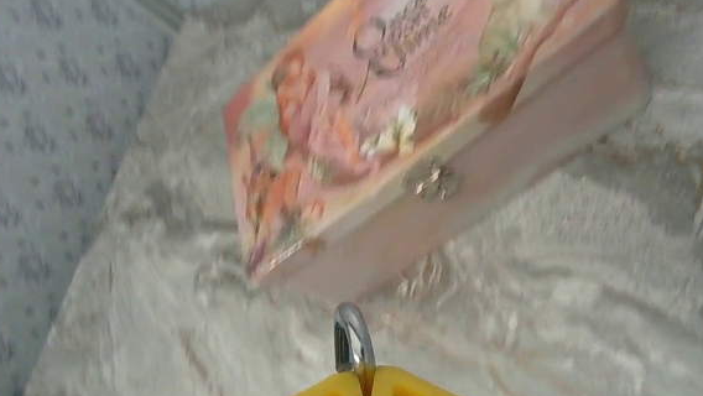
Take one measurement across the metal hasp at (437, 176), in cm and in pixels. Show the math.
Real span: about 2.2 cm
Opposite edges: (421, 197), (446, 165)
Span in pixels = sqrt((446 - 421)^2 + (197 - 165)^2) = 41 px
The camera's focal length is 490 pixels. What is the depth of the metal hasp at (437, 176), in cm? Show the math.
Depth = focal length * real span / span in pixels = 490 * 2.2 / 41 = 26.3 cm
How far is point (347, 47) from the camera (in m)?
0.318
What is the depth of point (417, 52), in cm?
27.3
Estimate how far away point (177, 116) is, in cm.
66.0
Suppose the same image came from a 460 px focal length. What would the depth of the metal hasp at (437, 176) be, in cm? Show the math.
Depth = focal length * real span / span in pixels = 460 * 2.2 / 41 = 24.7 cm
